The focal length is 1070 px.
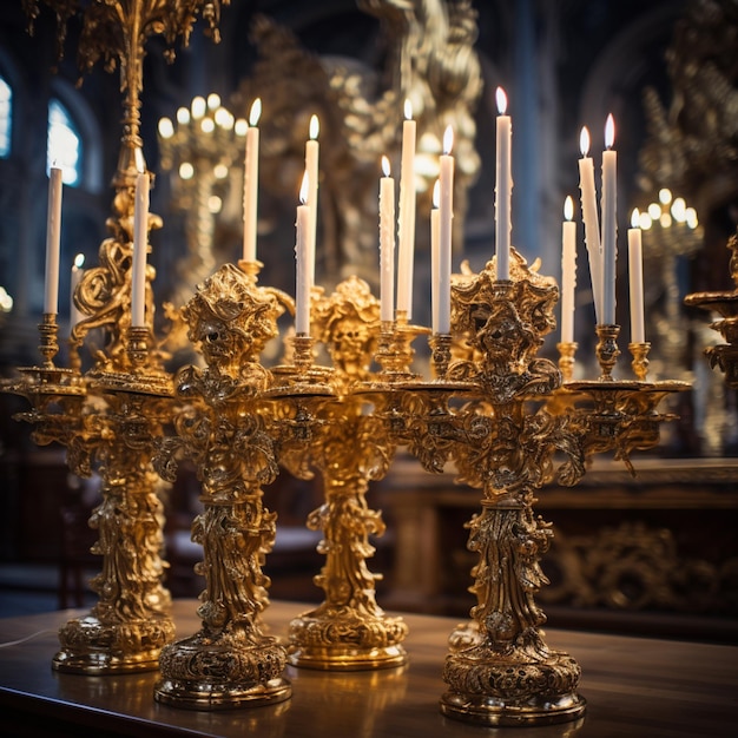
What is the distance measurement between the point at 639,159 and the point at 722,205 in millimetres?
1311

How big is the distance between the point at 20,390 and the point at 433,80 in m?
5.30

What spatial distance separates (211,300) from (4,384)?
0.49 meters

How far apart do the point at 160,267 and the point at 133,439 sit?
7976 millimetres

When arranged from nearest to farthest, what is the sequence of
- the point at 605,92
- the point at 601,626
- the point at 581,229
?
the point at 601,626
the point at 581,229
the point at 605,92

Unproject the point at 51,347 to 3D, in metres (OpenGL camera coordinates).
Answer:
(-0.61, 0.04, -2.05)

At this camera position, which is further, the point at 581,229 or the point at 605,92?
the point at 605,92

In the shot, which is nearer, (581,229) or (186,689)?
(186,689)

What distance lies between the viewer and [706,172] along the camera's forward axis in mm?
5789

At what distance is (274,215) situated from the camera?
343 inches

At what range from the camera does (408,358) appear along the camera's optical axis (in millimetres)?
1905

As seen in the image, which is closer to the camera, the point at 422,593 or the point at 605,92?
the point at 422,593

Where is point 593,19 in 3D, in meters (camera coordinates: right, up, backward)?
(1.66, 2.59, -7.89)

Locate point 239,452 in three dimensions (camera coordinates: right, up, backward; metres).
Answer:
(-0.23, -0.15, -1.86)

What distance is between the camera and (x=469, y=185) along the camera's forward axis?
762 centimetres

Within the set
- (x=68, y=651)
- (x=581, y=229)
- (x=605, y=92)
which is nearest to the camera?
(x=68, y=651)

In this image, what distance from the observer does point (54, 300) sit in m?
2.09

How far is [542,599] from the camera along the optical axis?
178 inches

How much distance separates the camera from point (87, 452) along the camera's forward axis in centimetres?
223

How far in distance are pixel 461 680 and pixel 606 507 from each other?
276 cm

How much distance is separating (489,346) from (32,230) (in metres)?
8.25

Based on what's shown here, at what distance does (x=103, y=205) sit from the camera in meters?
9.84

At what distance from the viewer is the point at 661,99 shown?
24.2 feet
